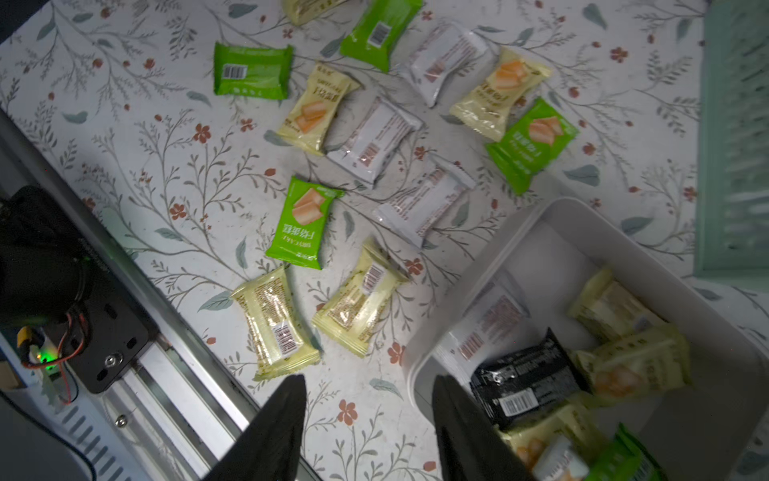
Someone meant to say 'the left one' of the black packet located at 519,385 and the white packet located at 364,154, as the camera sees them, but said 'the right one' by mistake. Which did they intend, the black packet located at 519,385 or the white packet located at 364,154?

the white packet

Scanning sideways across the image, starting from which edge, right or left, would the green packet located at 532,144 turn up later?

left

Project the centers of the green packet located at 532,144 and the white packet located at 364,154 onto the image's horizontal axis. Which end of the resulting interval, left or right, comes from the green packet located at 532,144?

right

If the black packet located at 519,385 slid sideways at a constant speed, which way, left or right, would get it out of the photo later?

left

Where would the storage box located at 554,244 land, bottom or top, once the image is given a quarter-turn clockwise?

bottom

